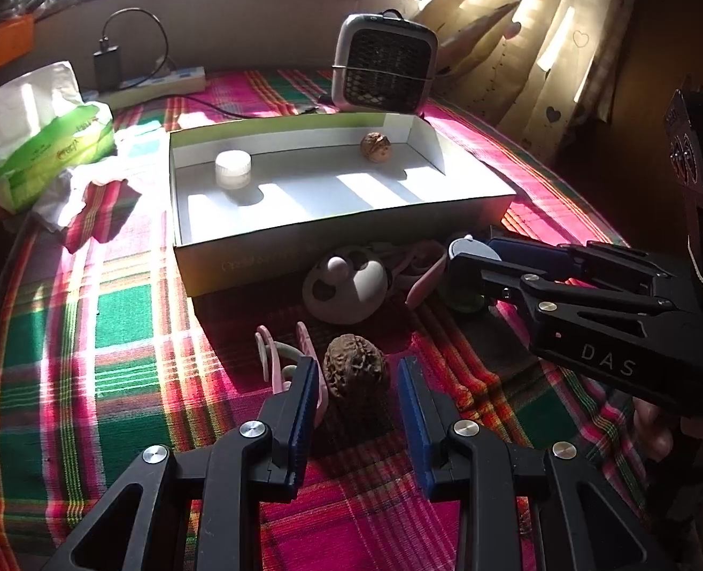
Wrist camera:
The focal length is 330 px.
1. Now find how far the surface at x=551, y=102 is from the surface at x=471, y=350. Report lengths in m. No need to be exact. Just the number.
0.92
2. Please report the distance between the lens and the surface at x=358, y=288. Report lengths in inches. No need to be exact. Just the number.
6
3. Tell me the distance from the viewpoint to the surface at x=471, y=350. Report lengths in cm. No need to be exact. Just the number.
17
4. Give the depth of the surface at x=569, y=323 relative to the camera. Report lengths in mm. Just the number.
89
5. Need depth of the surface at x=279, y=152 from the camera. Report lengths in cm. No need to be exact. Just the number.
27
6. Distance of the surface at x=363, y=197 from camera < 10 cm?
No.
